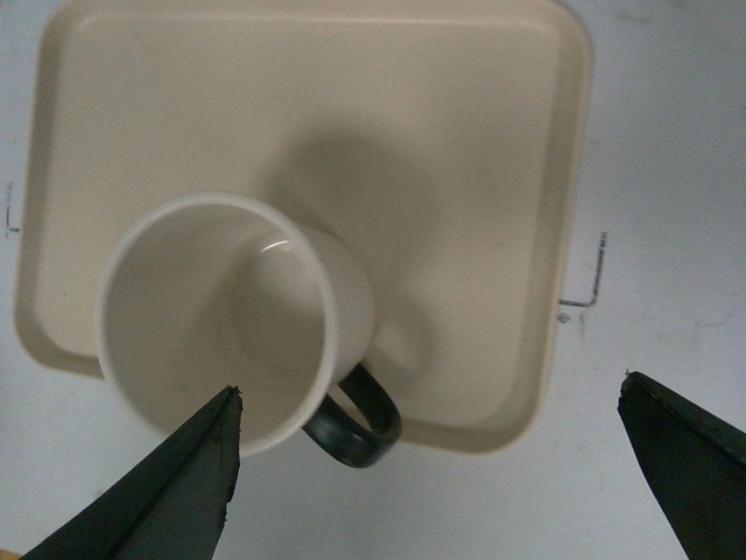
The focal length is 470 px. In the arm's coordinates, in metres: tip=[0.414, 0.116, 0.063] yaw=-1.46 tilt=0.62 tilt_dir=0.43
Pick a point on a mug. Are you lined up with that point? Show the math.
Mug: at (224, 292)
Spot straight below the gripper: (448, 346)
Offset right in the image ≈ -0.119 m
Offset up in the image ≈ 0.026 m
Image right, in the arm's axes = (cos(yaw), sin(yaw)) = (cos(-1.46), sin(-1.46)) = (0.111, -0.994)
Image up, in the arm's axes = (-sin(yaw), cos(yaw)) = (0.994, 0.111)
Move = offset right × image right + offset up × image up = -0.119 × (0.111, -0.994) + 0.026 × (0.994, 0.111) = (0.013, 0.121) m
Goal = tip + move = (0.414, 0.116) + (0.013, 0.121) = (0.427, 0.237) m
Distance to move = √(0.013² + 0.121²) = 0.122 m
Lined up (within 0.02 m)? 0.122 ≥ 0.02, so no
